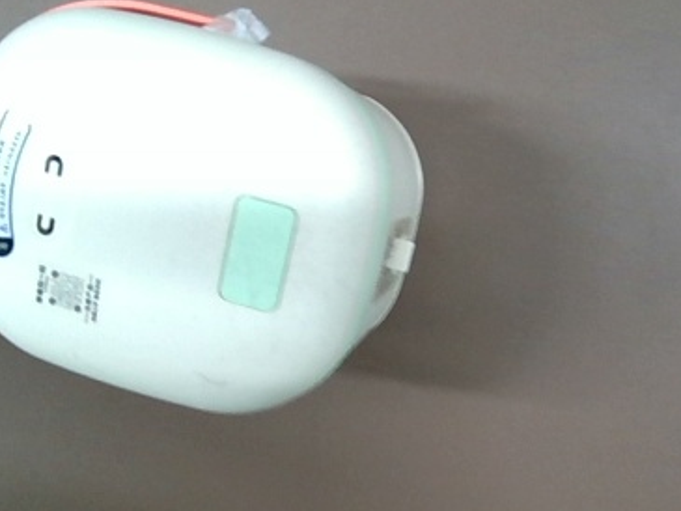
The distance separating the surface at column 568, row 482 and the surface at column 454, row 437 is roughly eight centimetres.
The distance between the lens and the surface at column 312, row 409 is forty-nine centimetres.
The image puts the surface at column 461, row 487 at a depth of forty-six centimetres.
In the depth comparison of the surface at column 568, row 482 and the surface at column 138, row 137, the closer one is the surface at column 138, row 137.
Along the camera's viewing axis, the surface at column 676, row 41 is forty-one centimetres out.
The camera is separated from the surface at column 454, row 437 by forty-six centimetres.
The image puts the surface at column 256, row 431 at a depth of fifty centimetres.
